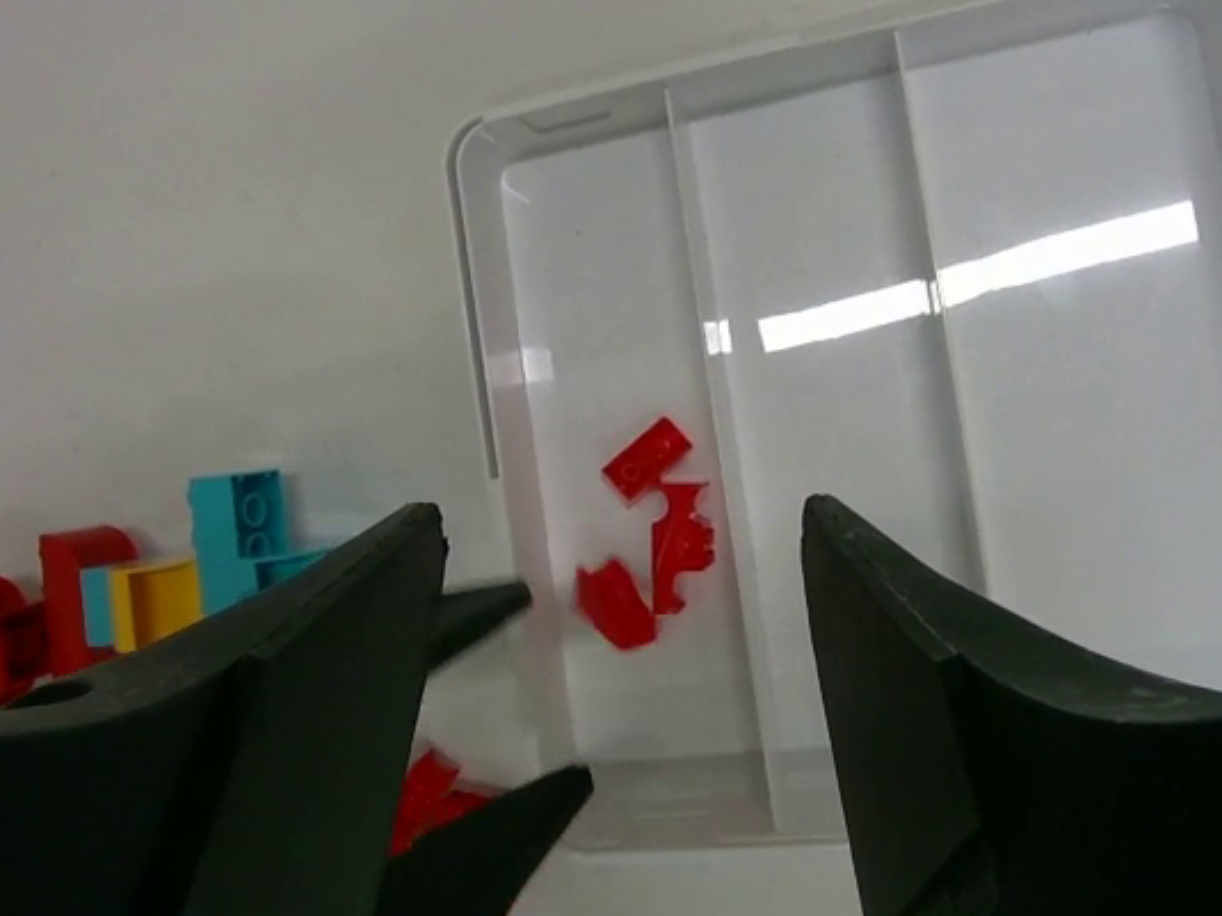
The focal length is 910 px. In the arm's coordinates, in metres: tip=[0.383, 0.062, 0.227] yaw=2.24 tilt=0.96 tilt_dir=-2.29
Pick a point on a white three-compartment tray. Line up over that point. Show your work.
White three-compartment tray: pixel (946, 270)
Where the gripper would land: (772, 486)
Gap right in the image ≈ 0.064 m
Gap up in the image ≈ 0.077 m
Image right, in the arm's axes = (cos(yaw), sin(yaw)) = (cos(2.24), sin(2.24)) = (-0.620, 0.784)
Image up, in the arm's axes = (-sin(yaw), cos(yaw)) = (-0.784, -0.620)
Move = gap right * image right + gap up * image up = 0.064 * (-0.620, 0.784) + 0.077 * (-0.784, -0.620) = (-0.100, 0.002) m
Goal = tip + move = (0.383, 0.062) + (-0.100, 0.002) = (0.283, 0.064) m
Distance to move = sqrt((-0.100)^2 + 0.002^2) = 0.100 m
Lined up before moving (within 0.02 m)? 0.100 >= 0.02, so no
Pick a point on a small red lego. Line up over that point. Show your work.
Small red lego: pixel (661, 446)
Where the gripper would land: (772, 486)
Gap right in the image ≈ -0.039 m
Gap up in the image ≈ 0.015 m
Image right, in the arm's axes = (cos(yaw), sin(yaw)) = (cos(2.24), sin(2.24)) = (-0.620, 0.784)
Image up, in the arm's axes = (-sin(yaw), cos(yaw)) = (-0.784, -0.620)
Move = gap right * image right + gap up * image up = -0.039 * (-0.620, 0.784) + 0.015 * (-0.784, -0.620) = (0.012, -0.040) m
Goal = tip + move = (0.383, 0.062) + (0.012, -0.040) = (0.395, 0.022) m
Distance to move = sqrt(0.012^2 + (-0.040)^2) = 0.042 m
Lined up before moving (within 0.02 m)? 0.042 >= 0.02, so no
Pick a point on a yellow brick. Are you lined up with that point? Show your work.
Yellow brick: pixel (154, 595)
Where the gripper would land: (772, 486)
Gap right in the image ≈ -0.232 m
Gap up in the image ≈ -0.040 m
Image right, in the arm's axes = (cos(yaw), sin(yaw)) = (cos(2.24), sin(2.24)) = (-0.620, 0.784)
Image up, in the arm's axes = (-sin(yaw), cos(yaw)) = (-0.784, -0.620)
Move = gap right * image right + gap up * image up = -0.232 * (-0.620, 0.784) + (-0.040) * (-0.784, -0.620) = (0.175, -0.157) m
Goal = tip + move = (0.383, 0.062) + (0.175, -0.157) = (0.558, -0.095) m
Distance to move = sqrt(0.175^2 + (-0.157)^2) = 0.235 m
Lined up (within 0.02 m)? 0.235 >= 0.02, so no
